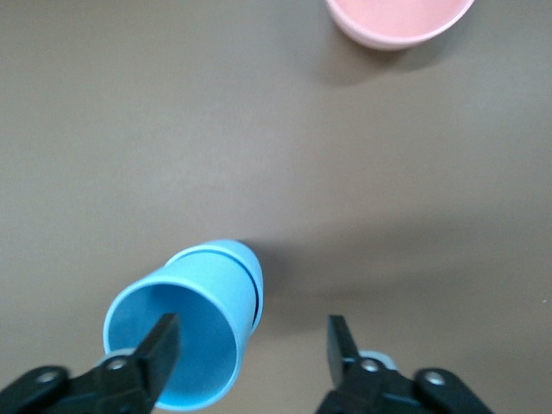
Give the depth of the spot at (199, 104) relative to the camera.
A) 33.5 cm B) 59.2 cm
A
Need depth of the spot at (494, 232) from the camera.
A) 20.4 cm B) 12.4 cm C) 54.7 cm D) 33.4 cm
D
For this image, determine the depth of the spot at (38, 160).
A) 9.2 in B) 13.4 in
B
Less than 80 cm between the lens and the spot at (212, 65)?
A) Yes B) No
A
